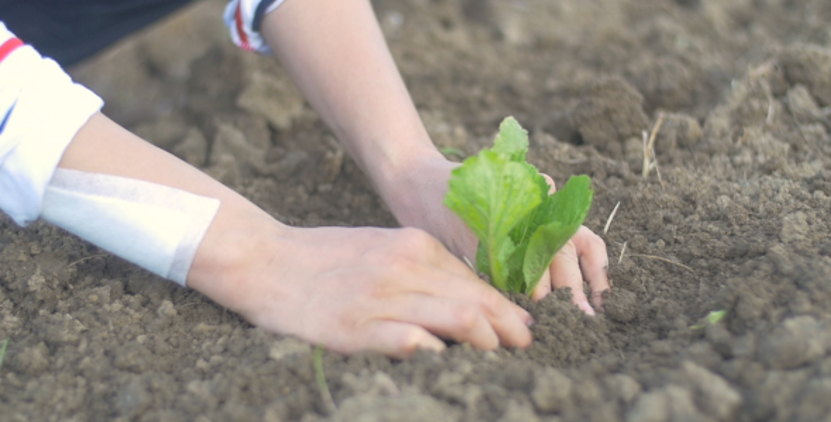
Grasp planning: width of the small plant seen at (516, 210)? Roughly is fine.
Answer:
0.09 metres
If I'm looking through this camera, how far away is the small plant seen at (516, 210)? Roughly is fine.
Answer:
0.53 metres
